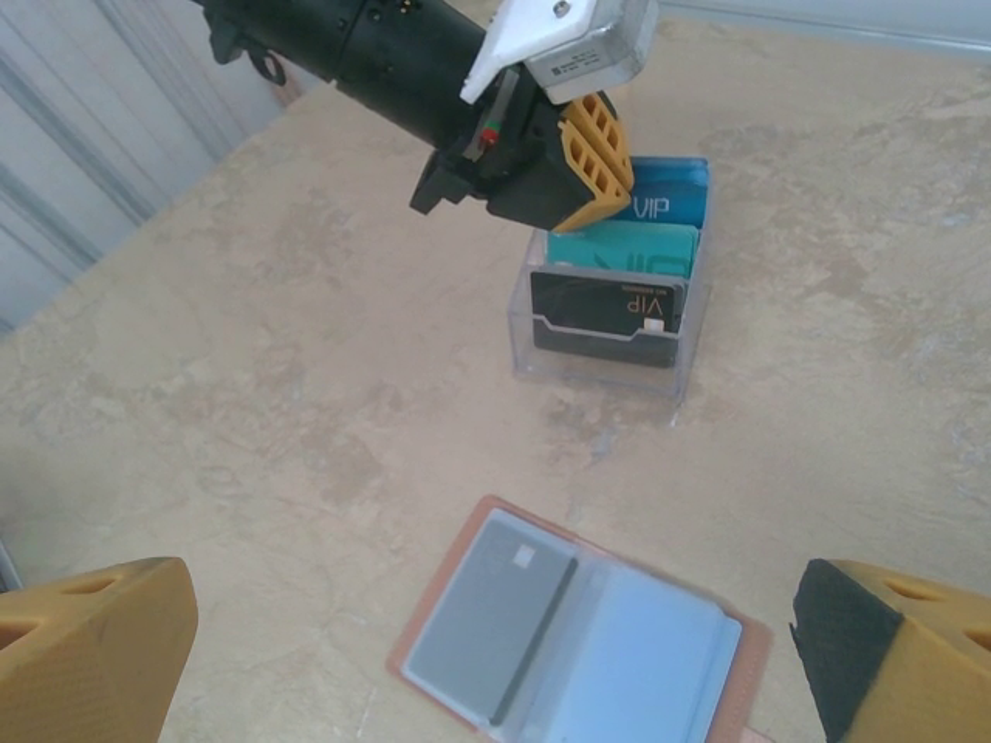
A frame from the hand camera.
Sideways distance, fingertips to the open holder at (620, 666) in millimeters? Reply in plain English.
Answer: For the open holder at (620, 666): 56 mm right.
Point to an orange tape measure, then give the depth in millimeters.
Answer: I can't answer that: there isn't an orange tape measure in the photo.
